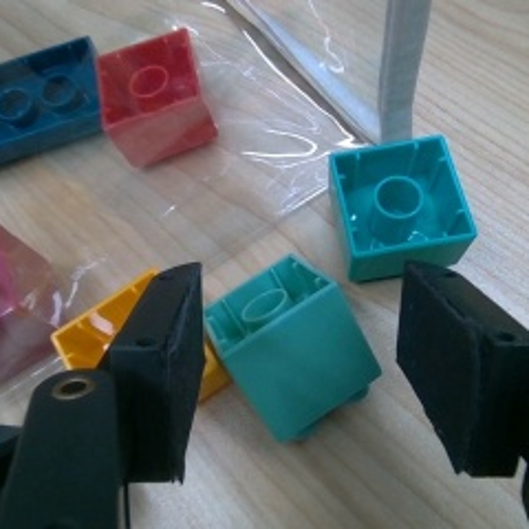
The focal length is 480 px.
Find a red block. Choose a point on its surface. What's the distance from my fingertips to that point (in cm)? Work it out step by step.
Where the fingertips would meet: pixel (299, 292), depth ≈ 11.2 cm
Red block: pixel (153, 109), depth ≈ 14.9 cm
Forward = object depth - fingertip depth = 14.9 - 11.2 = 3.7 cm
Right of the fingertips ≈ -4.2 cm
Down from the fingertips ≈ -5.5 cm
Total distance = √(forward² + right² + down²) = √(3.7² + (-4.2)² + (-5.5)²) = 7.8 cm
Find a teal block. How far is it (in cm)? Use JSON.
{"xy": [283, 329], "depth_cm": 10.8}
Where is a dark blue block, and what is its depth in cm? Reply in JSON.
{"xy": [14, 109], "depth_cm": 16.6}
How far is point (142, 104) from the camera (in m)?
0.147
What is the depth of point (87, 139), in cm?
17.2
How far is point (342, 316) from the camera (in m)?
0.111
